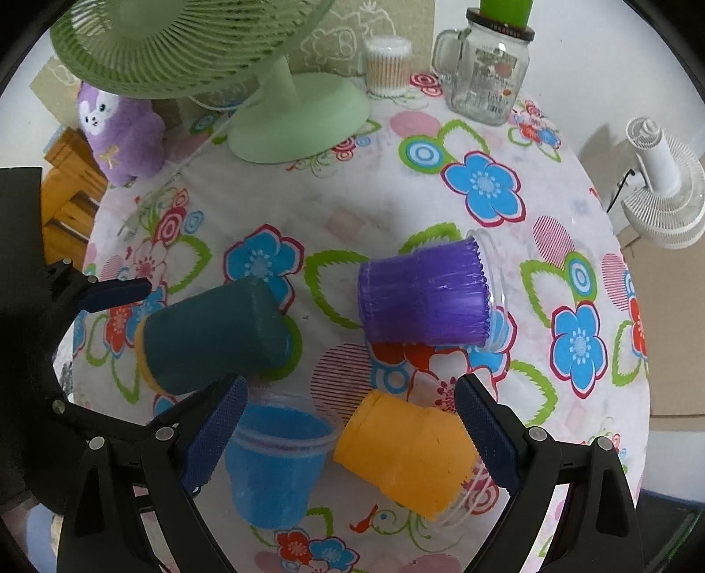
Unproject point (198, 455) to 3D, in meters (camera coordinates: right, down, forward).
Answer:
(-0.048, 0.048, 0.065)

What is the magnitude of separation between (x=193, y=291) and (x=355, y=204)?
0.169 meters

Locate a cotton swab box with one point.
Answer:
(387, 66)

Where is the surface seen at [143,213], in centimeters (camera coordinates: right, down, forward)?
(-26.5, -11.3, 25.9)

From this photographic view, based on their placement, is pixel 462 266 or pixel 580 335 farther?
pixel 580 335

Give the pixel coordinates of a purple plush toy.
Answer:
(124, 132)

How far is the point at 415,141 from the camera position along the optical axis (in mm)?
243

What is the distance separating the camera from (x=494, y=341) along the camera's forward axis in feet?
0.455

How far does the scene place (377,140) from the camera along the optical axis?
24.7cm

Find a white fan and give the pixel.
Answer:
(660, 190)

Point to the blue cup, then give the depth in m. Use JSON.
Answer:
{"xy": [273, 467], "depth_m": 0.116}

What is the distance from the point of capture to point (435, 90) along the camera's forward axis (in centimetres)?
26.9

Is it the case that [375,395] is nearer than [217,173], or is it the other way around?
[375,395]

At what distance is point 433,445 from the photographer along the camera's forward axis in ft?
0.400

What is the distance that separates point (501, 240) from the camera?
206mm

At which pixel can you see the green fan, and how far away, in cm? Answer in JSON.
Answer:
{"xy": [300, 110], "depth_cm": 24.3}

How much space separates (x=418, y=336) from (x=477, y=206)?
0.481ft

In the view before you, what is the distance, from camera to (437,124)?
24.9 cm

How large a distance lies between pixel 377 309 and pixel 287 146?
20.6 cm

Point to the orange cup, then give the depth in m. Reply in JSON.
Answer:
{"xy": [409, 459], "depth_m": 0.122}

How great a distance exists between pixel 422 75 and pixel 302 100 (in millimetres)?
193

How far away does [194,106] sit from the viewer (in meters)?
0.289

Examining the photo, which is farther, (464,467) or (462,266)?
(462,266)
